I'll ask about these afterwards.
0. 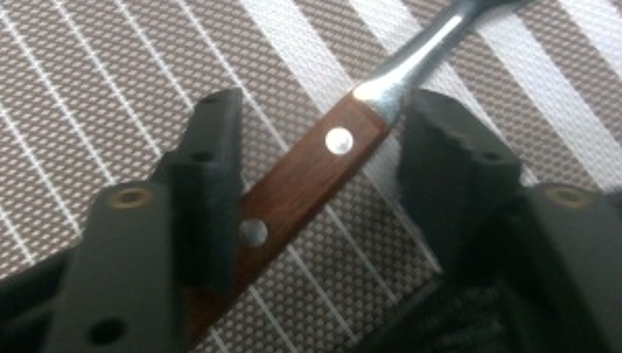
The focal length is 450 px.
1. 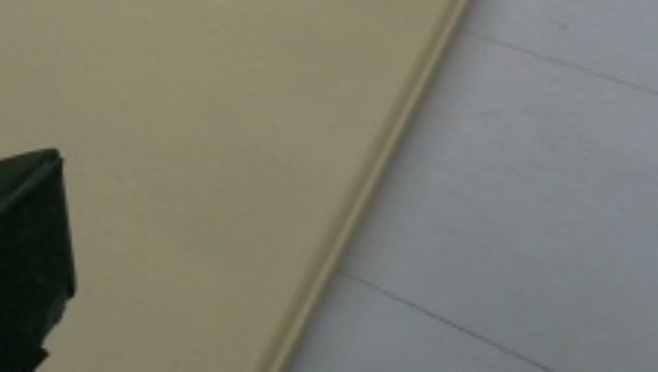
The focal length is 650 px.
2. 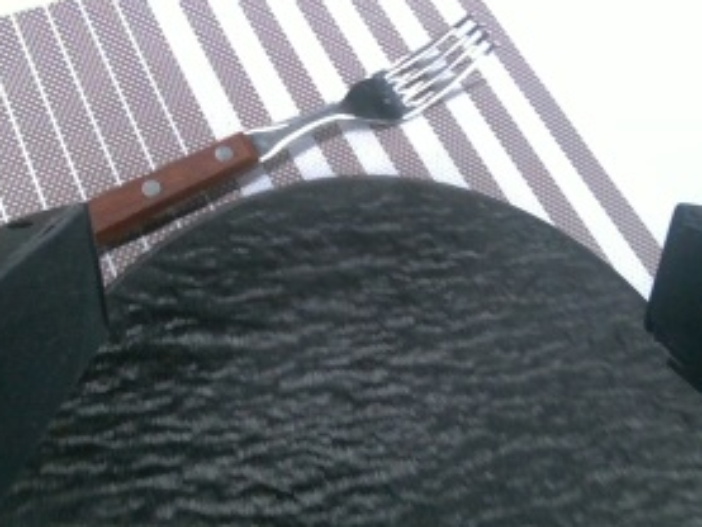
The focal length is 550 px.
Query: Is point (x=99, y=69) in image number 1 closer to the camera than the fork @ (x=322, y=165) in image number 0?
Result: No
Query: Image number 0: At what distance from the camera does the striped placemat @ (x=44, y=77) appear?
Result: Around 4.2 inches
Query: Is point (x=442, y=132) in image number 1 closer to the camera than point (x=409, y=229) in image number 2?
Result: No
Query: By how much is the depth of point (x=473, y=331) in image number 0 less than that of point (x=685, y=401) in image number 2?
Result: 3.2 inches
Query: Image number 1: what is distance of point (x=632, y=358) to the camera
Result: Around 7.2 inches
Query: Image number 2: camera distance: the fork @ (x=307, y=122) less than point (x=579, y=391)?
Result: No
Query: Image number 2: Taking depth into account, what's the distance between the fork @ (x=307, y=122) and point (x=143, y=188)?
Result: Around 2.6 inches
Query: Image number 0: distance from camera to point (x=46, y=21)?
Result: Around 4.2 inches
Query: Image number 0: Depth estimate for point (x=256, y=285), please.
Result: Around 4.1 inches
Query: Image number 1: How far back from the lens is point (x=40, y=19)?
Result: Around 9.8 inches
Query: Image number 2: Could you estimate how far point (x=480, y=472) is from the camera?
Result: Around 6.4 inches
